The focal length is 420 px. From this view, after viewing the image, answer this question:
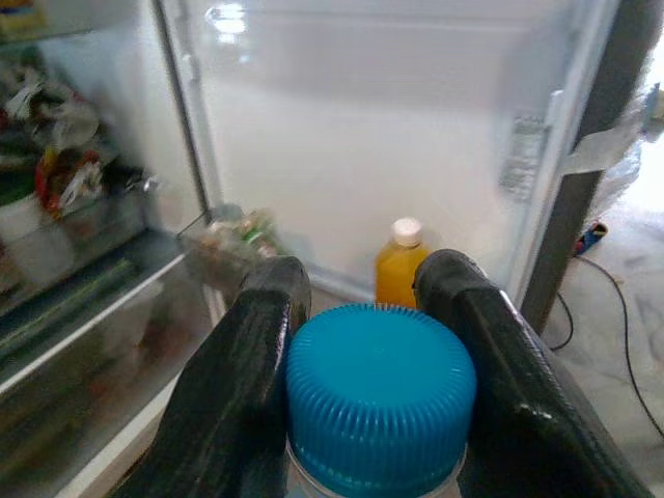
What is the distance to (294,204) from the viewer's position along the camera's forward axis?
23.46 inches

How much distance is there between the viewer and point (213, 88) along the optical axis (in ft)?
1.883

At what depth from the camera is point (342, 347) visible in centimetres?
6.7

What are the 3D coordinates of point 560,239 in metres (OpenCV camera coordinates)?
(0.217, -0.004, 0.395)

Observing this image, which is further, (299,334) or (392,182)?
(392,182)

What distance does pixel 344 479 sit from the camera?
0.060 metres

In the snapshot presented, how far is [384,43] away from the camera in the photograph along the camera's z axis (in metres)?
0.410

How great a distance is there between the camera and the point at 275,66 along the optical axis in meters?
0.499

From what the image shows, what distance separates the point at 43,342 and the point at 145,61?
446mm

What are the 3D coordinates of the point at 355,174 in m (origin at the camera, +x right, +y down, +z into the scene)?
(0.030, -0.083, 0.512)

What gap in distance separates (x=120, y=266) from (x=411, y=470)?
81.3 centimetres

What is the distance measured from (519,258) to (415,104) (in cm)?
19.3

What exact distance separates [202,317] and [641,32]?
2.692 ft

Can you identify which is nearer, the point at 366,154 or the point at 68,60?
the point at 366,154

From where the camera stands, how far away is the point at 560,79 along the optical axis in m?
0.344

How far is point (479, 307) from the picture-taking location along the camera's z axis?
7.1 cm

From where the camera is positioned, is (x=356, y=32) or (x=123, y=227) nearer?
(x=356, y=32)

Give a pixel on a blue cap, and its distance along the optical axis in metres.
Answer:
(381, 389), 0.060 metres
